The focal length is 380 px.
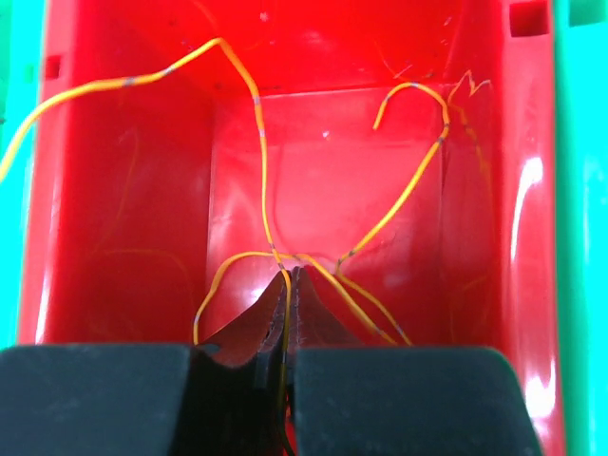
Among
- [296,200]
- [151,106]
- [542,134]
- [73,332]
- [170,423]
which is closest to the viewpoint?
[170,423]

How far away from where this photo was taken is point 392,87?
6.15 inches

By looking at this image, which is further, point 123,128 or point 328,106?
point 328,106

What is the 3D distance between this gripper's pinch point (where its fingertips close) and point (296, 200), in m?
0.03

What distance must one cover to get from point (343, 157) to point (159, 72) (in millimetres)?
77

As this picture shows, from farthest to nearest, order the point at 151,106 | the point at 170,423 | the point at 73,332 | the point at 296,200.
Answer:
the point at 296,200 → the point at 151,106 → the point at 73,332 → the point at 170,423

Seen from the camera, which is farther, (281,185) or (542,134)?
(281,185)

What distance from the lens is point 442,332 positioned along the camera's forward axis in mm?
140

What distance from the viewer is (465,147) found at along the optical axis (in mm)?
120

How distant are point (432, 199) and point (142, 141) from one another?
11.0 cm

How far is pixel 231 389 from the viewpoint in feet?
0.15

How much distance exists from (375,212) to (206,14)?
0.306 feet

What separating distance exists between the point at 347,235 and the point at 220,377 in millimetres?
117

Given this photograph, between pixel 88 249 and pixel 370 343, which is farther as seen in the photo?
pixel 370 343

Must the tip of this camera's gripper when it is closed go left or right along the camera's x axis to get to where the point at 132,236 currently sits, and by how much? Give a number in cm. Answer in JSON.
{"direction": "left", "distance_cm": 5.3}

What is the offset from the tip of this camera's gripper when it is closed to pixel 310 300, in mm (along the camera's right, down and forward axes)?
(6, 1, -41)

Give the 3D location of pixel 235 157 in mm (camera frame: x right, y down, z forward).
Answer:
(-32, -33, 169)

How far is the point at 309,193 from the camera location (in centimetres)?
16.0

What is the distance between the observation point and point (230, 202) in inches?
6.58

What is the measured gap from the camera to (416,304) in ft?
0.48

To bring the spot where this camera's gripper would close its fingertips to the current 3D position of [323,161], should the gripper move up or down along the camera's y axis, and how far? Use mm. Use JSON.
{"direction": "up", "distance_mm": 49}

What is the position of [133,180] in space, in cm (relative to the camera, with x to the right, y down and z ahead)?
(-5.7, -1.7, 12.4)

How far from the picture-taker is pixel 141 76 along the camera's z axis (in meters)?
0.12

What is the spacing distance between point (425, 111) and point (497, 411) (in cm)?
14.1

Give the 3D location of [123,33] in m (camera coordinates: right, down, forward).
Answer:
(-0.057, -0.062, 0.116)

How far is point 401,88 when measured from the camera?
0.15m

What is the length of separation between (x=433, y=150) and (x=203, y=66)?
9.8 cm
